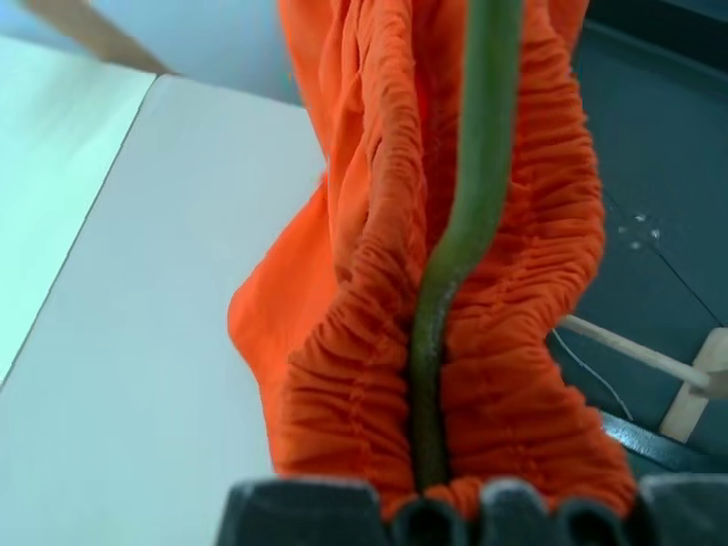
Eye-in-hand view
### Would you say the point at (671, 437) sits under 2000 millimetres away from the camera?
Yes

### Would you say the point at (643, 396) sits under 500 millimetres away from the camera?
No

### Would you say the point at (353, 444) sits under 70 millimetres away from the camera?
No

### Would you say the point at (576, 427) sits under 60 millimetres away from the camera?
No

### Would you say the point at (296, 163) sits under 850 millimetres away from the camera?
Yes

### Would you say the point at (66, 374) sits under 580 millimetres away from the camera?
Yes

